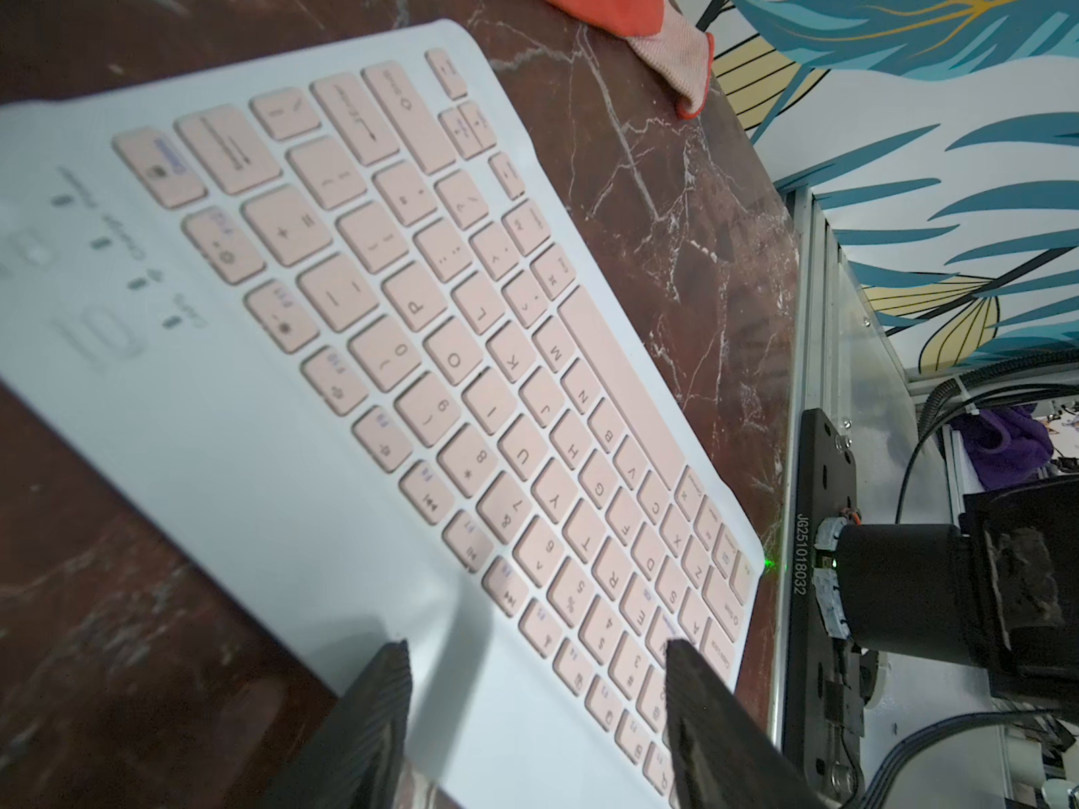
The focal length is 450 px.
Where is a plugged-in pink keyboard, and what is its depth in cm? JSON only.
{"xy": [421, 298], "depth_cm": 12.4}
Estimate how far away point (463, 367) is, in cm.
13.0
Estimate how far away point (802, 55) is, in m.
0.340
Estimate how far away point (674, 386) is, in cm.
20.8
